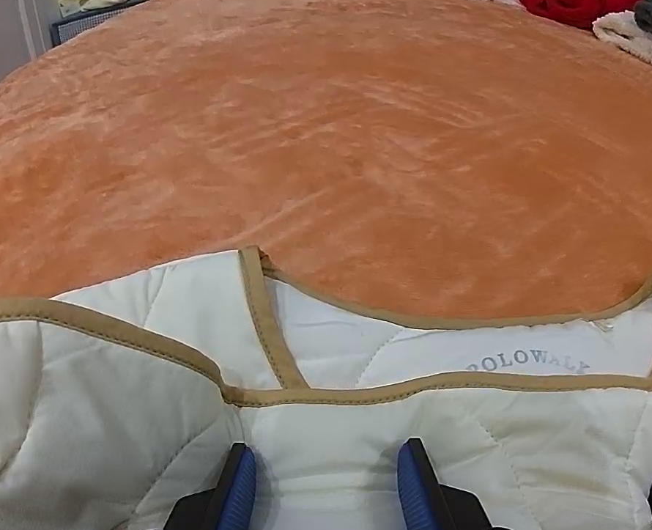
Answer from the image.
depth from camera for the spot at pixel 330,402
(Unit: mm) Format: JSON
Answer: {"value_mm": 125}
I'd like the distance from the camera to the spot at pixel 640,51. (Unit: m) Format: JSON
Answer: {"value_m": 0.748}
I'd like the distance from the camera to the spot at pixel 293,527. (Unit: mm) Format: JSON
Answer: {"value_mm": 96}
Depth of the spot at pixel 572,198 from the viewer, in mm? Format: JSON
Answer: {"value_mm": 229}
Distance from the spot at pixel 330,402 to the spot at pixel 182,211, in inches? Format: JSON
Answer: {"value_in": 5.1}
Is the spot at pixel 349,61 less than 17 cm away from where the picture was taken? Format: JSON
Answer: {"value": false}
